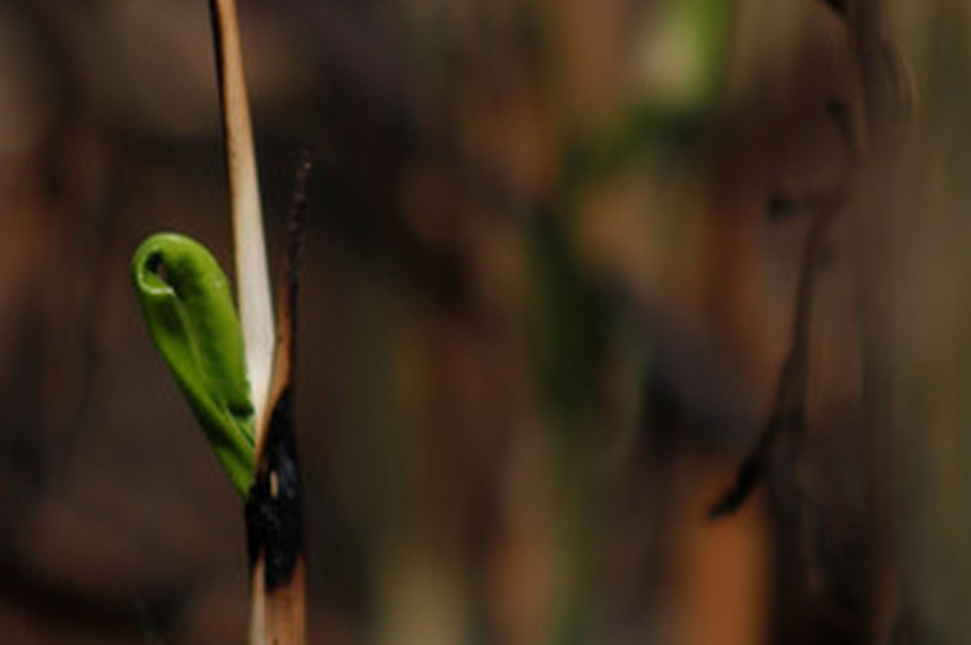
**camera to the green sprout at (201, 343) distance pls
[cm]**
It's about 25.3cm away.

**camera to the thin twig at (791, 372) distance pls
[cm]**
It's about 28.7cm away.

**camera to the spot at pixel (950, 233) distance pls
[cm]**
It's about 23.4cm away.

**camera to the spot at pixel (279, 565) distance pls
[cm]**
It's about 24.7cm away.

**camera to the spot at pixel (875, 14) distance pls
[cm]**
It's about 26.0cm away.

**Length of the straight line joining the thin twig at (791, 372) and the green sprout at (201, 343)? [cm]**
Approximately 7.0cm.

